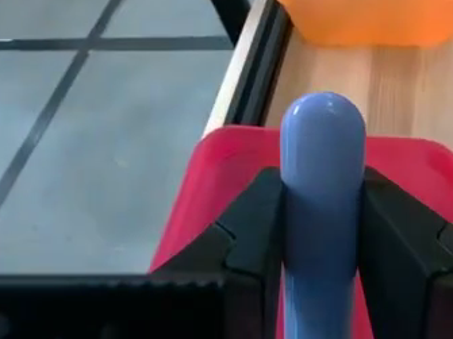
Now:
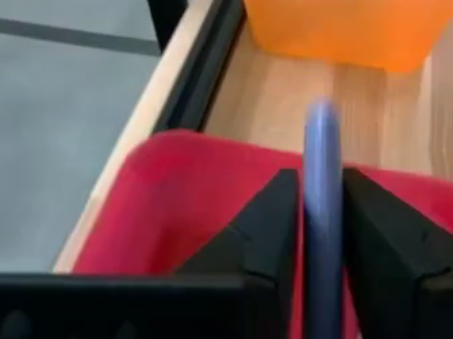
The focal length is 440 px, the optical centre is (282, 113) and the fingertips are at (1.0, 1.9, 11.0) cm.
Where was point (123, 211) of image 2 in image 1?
[194, 196]
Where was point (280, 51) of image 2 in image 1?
[324, 44]
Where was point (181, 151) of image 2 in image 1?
[237, 143]
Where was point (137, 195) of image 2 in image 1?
[204, 182]
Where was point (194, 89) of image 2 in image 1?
[252, 88]
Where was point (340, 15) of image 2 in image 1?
[365, 7]
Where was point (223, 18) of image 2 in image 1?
[273, 23]
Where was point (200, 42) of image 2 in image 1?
[256, 47]
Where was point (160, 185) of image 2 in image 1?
[223, 173]
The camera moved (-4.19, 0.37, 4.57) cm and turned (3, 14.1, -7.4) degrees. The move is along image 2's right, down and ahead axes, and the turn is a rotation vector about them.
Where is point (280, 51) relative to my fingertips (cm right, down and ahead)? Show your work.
Match in image 1: (324, 44)
Lens distortion: small
With the camera's turn undone = (324, 44) rotated by (-3, -14.1, 7.4) degrees = (223, 66)
Shift in x = 223 − 280 = -57 px
Pixels from centre = 223 − 282 = -59 px
Depth = (focal length × move right − pixels from centre × move ahead) ÷ shift = (440 × (-4.19) − (-59) × 4.57) ÷ (-57) = (-1843.6 − (-269.63)) ÷ (-57) = -1573.97 ÷ (-57) = 27.6 cm
Right of the camera = (x − centre x) × depth ÷ focal length = (280 − 282) × 27.6 ÷ 440 = -0.1 cm
Down from the camera = (y − centre y) × depth ÷ focal length = (51 − 113) × 27.6 ÷ 440 = -3.9 cm
From the fingertips = (right, down, depth) − fingertips = (-0.1, -3.9, 27.6) − (1.0, 1.9, 11.0) = (-1.1, -5.8, 16.6) cm
Between the fingers? no
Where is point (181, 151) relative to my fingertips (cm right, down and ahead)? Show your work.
Match in image 1: (237, 143)
Lens distortion: small
With the camera's turn undone = (237, 143) rotated by (-3, -14.1, 7.4) degrees = (117, 155)
Shift in x = 117 − 181 = -64 px
Pixels from centre = 117 − 282 = -165 px
Depth = (focal length × move right − pixels from centre × move ahead) ÷ shift = (440 × (-4.19) − (-165) × 4.57) ÷ (-64) = (-1843.6 − (-754.05)) ÷ (-64) = -1089.55 ÷ (-64) = 17.0 cm
Right of the camera = (x − centre x) × depth ÷ focal length = (181 − 282) × 17.0 ÷ 440 = -3.9 cm
Down from the camera = (y − centre y) × depth ÷ focal length = (151 − 113) × 17.0 ÷ 440 = 1.5 cm
From the fingertips = (right, down, depth) − fingertips = (-3.9, 1.5, 17.0) − (1.0, 1.9, 11.0) = (-4.9, -0.4, 6.0) cm
Between the fingers? no
